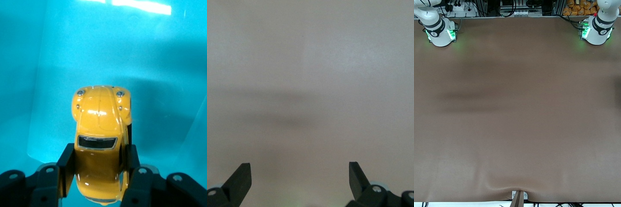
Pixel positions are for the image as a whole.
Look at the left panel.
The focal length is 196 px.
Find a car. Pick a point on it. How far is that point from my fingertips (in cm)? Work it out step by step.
Where the fingertips would meet: pixel (101, 162), depth ≈ 16.4 cm
Car: pixel (99, 136), depth ≈ 14.2 cm
Ahead = object depth - fingertip depth = 14.2 - 16.4 = -2.2 cm
Right of the fingertips ≈ 0.1 cm
Down from the fingertips ≈ -2.7 cm
Total distance = √(ahead² + right² + down²) = √((-2.2)² + 0.1² + (-2.7)²) = 3.5 cm
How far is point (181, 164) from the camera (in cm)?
25.2
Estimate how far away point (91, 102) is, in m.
0.147
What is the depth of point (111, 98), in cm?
14.7
